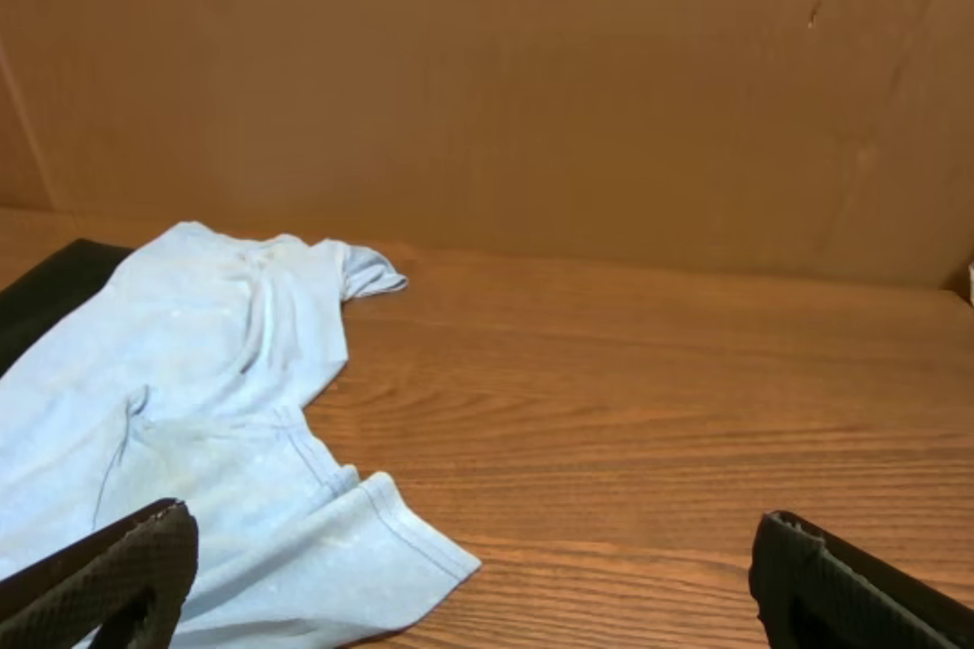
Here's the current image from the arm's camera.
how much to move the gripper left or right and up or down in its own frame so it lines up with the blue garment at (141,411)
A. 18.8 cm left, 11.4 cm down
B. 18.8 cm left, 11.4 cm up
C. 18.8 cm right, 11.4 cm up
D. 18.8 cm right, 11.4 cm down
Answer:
A
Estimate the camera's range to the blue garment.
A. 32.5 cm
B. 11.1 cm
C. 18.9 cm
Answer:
A
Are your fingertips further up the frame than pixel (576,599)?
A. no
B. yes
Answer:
B
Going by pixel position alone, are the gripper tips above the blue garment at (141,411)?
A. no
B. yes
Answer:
A
